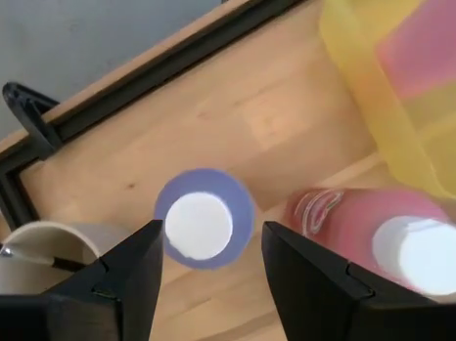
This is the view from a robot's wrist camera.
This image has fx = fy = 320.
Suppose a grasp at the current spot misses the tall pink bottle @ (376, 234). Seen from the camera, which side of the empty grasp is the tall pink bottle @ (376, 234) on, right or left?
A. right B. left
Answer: A
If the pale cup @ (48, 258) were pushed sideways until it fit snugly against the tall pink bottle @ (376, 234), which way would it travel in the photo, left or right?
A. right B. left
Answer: A
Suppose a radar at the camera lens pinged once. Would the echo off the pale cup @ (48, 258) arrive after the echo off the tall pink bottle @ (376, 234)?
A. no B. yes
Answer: B
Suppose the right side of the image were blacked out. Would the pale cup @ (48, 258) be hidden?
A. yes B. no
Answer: B
